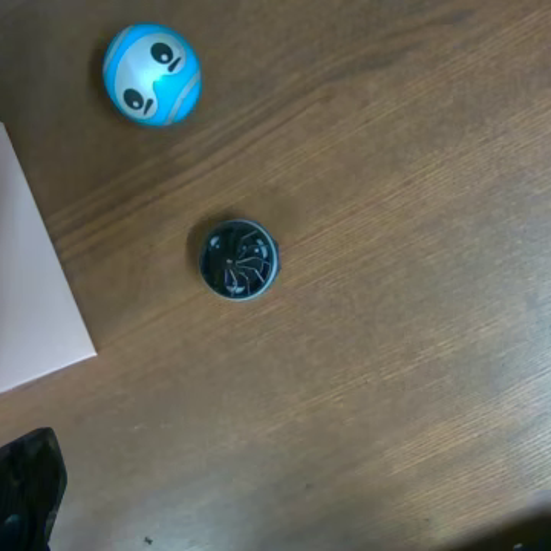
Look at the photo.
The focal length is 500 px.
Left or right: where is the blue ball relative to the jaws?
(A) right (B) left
B
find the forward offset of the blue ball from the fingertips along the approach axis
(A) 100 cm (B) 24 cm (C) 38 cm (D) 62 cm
B
